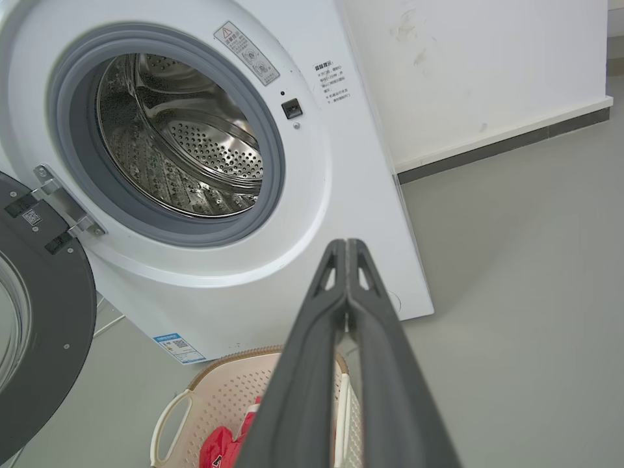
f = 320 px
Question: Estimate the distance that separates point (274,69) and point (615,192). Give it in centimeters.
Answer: 82.7 cm

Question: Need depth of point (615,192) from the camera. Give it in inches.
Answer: 27.0 in

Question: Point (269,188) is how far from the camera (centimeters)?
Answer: 50.1 cm

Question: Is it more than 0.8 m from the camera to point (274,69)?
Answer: no

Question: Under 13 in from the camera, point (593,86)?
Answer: no

